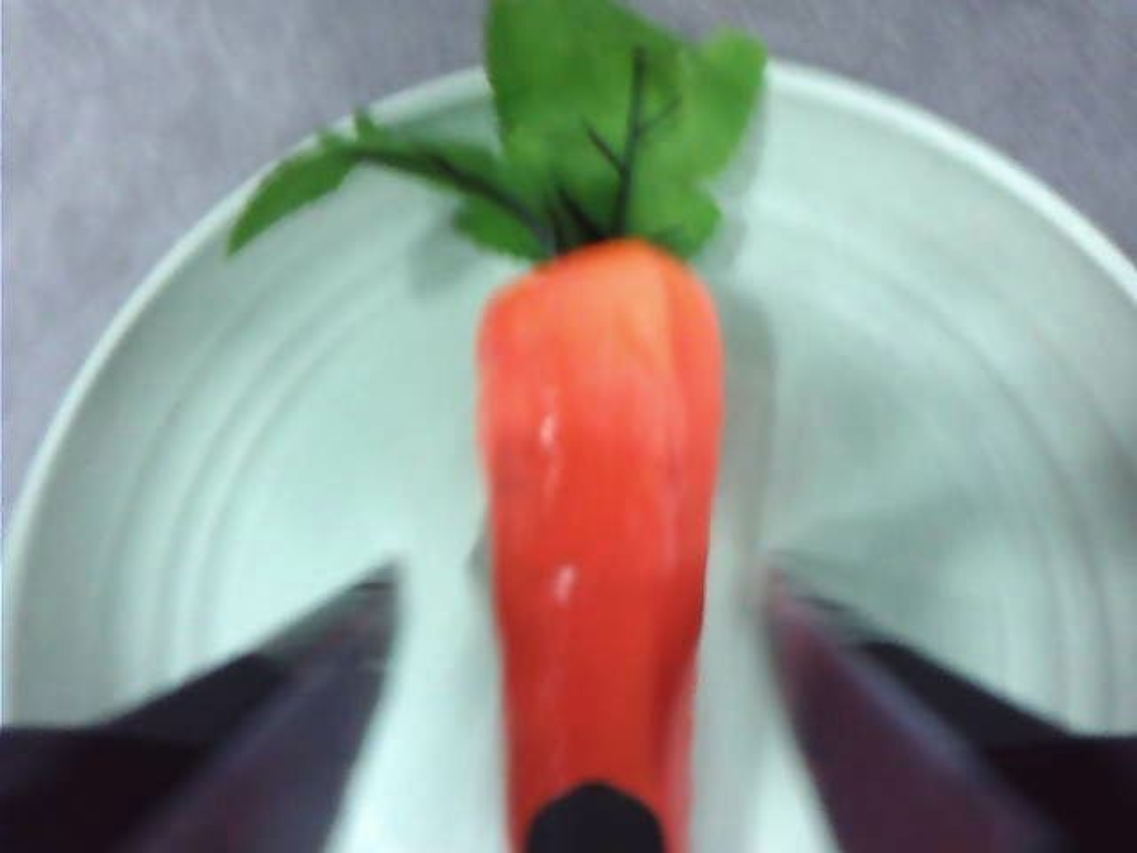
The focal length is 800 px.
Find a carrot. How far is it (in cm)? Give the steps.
Pixel: (597, 347)
Endpoints: (492, 545), (706, 545)
Size in the image = 706 - 492 = 214 px
Physical size ~ 3.1 cm
Depth = focal length * physical size / size in the image = 800 * 3.1 / 214 = 11.6 cm
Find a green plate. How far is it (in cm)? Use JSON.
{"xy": [262, 434], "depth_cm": 16.4}
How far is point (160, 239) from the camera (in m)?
0.179
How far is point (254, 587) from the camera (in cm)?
15.8
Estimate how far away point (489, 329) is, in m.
0.120
